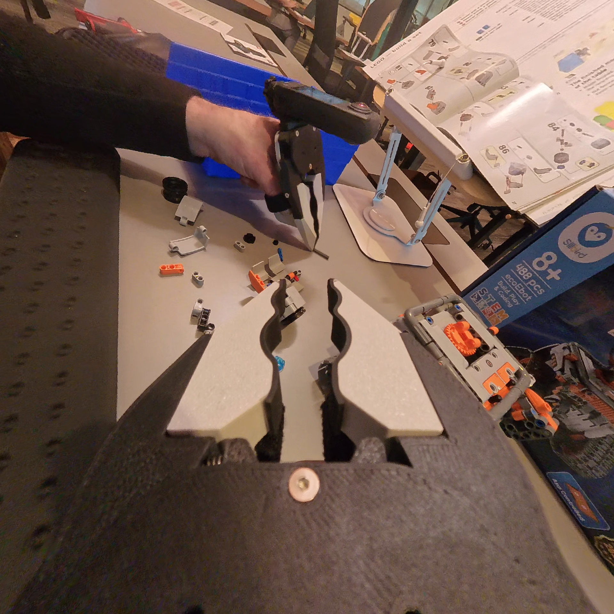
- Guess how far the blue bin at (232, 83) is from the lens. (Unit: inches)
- Somewhere near 19in.
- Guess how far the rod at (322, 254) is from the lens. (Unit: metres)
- Looks like 0.40m.
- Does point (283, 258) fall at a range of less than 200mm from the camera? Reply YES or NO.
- NO
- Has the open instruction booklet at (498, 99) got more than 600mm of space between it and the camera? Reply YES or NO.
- NO
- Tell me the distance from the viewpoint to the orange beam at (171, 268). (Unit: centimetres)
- Roughly 28cm.
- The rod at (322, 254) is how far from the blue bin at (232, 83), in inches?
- Roughly 15in in a straight line.
